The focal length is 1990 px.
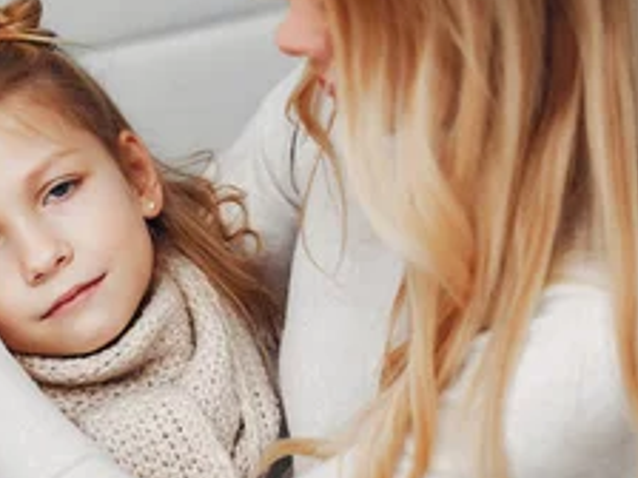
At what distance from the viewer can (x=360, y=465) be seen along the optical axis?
44.5 inches

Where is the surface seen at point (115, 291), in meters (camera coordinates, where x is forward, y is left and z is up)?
(1.27, 0.13, -0.03)

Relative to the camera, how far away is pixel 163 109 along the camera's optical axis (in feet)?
6.95

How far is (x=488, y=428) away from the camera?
110 cm

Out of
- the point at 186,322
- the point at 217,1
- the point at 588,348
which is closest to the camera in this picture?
the point at 588,348

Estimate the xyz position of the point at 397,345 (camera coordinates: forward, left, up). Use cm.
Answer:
(123, -5, -7)

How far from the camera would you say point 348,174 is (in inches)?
44.8

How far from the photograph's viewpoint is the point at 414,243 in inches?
44.4

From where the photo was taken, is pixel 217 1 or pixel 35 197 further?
pixel 217 1

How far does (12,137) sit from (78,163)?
47 millimetres

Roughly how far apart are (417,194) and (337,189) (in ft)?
0.78

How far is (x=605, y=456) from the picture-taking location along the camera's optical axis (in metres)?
1.15

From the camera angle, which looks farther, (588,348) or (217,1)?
(217,1)

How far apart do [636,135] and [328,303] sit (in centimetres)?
26

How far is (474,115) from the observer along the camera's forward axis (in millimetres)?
1121

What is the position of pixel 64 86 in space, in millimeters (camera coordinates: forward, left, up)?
(1321, 168, 100)

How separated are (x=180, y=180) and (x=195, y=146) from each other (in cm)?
70

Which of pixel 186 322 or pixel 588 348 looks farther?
pixel 186 322

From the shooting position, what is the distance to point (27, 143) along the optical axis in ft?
4.13

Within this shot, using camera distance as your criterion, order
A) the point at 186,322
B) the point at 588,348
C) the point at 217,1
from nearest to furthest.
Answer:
the point at 588,348
the point at 186,322
the point at 217,1

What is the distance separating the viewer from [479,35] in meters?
1.11

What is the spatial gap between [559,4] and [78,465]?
1.26ft

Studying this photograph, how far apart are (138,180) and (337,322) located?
0.18 meters
